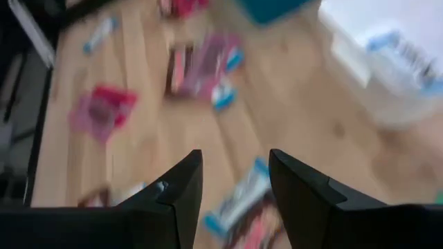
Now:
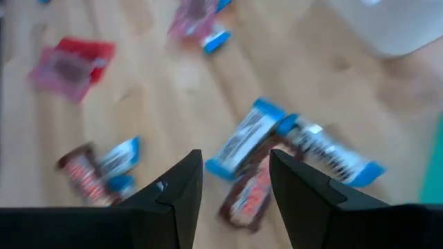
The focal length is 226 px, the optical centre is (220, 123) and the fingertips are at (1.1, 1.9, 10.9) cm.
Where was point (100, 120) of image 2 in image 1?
[119, 163]
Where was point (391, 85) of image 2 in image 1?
[388, 159]
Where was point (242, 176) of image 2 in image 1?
[237, 229]
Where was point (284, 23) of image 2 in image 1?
[287, 85]
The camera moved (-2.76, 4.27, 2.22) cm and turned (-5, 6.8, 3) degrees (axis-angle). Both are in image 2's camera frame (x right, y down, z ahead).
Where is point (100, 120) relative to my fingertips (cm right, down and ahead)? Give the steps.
Match in image 1: (119, 163)
Lens distortion: small
With the camera's turn undone = (119, 163) rotated by (5, -6.8, -3) degrees = (88, 151)
Parallax in y = 151 - 120 = 31 px
Pixels from centre = 151 - 123 = 28 px
Depth = (focal length * move down - pixels from centre * move ahead) / parallax = (226 * 4.27 - 28 * 2.22) / 31 = (965.02 - 62.16) / 31 = 902.86 / 31 = 29.1 cm
Right of the camera = (x - centre x) * depth / focal length = (100 - 220) * 29.1 / 226 = -15.5 cm
Down from the camera = (y - centre y) * depth / focal length = (120 - 123) * 29.1 / 226 = -0.4 cm
Offset = (right, down, depth) - fingertips = (-15.5, -0.4, 29.1) - (1.1, 1.9, 10.9) = (-16.6, -2.3, 18.2) cm
Is that point where the fingertips would close? no
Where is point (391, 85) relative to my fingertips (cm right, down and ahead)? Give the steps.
Match in image 1: (388, 159)
Lens distortion: small
With the camera's turn undone = (388, 159) rotated by (5, -6.8, -3) degrees = (349, 130)
Parallax in y = 130 - 85 = 45 px
Pixels from centre = 130 - 123 = 7 px
Depth = (focal length * move down - pixels from centre * move ahead) / parallax = (226 * 4.27 - 7 * 2.22) / 45 = (965.02 - 15.54) / 45 = 949.48 / 45 = 21.1 cm
Right of the camera: about 16.2 cm
Down from the camera: about -3.6 cm
Offset = (right, down, depth) - fingertips = (16.2, -3.6, 21.1) - (1.1, 1.9, 10.9) = (15.1, -5.5, 10.2) cm
Is that point where the fingertips would close? no
